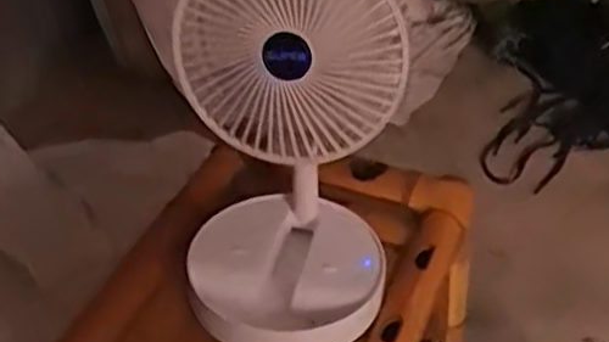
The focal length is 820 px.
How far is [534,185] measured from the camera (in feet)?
3.76

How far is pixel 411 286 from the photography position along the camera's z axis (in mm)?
689

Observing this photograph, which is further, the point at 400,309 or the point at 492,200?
the point at 492,200

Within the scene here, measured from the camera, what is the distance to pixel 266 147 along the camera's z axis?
1.950 ft

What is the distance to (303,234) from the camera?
2.394 ft

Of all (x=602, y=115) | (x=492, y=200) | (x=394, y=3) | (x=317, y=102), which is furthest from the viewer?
(x=602, y=115)

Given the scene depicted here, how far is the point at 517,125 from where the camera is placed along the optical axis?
1.25 m

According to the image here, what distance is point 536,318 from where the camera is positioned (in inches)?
37.77

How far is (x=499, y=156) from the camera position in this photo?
1.18m

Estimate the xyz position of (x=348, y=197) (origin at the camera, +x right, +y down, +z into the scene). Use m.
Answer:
(0.041, 0.025, 0.760)

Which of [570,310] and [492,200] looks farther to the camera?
[492,200]

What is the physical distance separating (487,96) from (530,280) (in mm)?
398

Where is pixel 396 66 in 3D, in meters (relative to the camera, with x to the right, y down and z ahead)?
(0.061, -0.069, 0.541)

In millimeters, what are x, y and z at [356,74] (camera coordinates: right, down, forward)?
(35, -65, 553)

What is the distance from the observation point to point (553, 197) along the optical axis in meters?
1.13

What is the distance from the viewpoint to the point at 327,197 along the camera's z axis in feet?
2.46

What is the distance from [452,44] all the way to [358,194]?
71.5 centimetres

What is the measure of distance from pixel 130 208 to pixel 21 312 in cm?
26.1

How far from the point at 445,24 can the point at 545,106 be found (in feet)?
0.80

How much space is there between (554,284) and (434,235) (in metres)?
0.30

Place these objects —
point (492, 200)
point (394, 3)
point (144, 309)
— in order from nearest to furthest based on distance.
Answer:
point (394, 3)
point (144, 309)
point (492, 200)

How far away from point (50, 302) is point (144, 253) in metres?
0.32

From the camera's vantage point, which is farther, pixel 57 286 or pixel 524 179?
pixel 524 179
